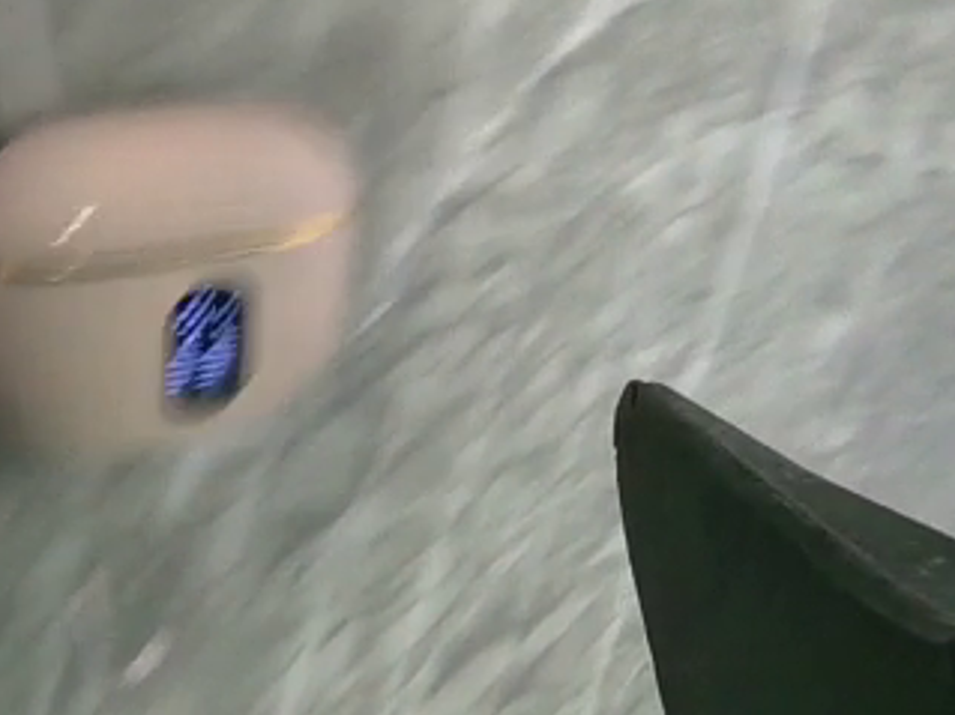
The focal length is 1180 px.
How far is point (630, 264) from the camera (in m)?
0.248
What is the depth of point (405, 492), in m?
0.221
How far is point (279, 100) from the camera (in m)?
0.177
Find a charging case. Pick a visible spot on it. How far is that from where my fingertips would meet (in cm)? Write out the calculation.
Where the fingertips would meet: at (281, 401), depth: about 14.9 cm
Charging case: at (148, 255), depth: about 14.3 cm
Ahead = object depth - fingertip depth = 14.3 - 14.9 = -0.6 cm
Right of the fingertips: about -1.6 cm
Down from the fingertips: about -1.8 cm
Total distance = sqrt(ahead^2 + right^2 + down^2) = sqrt((-0.6)^2 + (-1.6)^2 + (-1.8)^2) = 2.5 cm
